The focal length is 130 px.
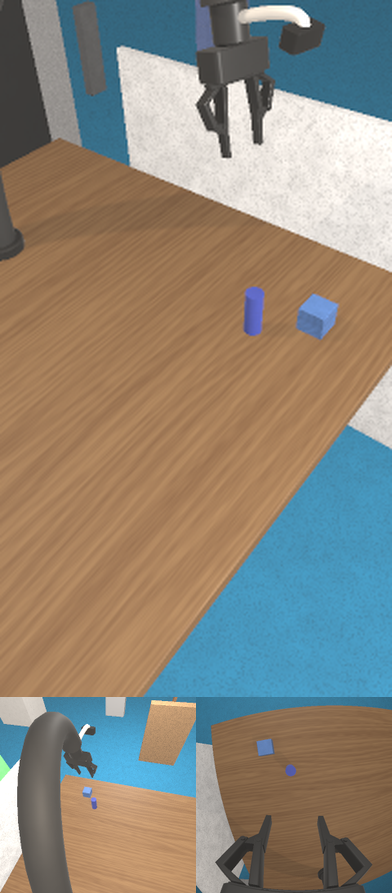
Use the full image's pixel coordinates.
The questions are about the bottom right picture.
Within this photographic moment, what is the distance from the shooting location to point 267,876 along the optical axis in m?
0.56

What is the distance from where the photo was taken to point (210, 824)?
0.67 meters

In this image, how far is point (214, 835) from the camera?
0.69 m

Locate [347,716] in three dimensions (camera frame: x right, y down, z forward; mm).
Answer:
(196, -276, 389)

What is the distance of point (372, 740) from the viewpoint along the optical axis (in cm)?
41.6

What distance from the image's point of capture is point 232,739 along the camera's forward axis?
15.49 inches

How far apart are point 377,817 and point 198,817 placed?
869 millimetres

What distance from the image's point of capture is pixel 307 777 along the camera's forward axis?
442mm

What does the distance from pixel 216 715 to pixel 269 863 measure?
4.529 feet

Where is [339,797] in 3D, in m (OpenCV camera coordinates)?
(0.169, 0.014, 0.469)

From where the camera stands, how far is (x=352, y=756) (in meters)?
0.43

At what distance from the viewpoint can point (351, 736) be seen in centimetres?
41.0

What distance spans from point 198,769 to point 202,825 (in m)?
0.31
